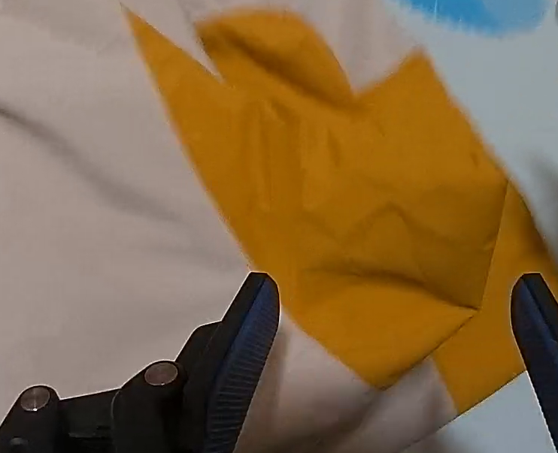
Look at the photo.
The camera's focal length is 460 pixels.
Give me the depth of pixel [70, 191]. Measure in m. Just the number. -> 0.215
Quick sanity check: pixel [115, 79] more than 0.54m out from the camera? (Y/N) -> N
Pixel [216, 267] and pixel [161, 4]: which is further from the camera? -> pixel [161, 4]
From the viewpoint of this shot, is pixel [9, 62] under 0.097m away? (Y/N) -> N
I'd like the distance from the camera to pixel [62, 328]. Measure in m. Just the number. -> 0.191
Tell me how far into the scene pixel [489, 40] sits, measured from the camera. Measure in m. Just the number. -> 0.422
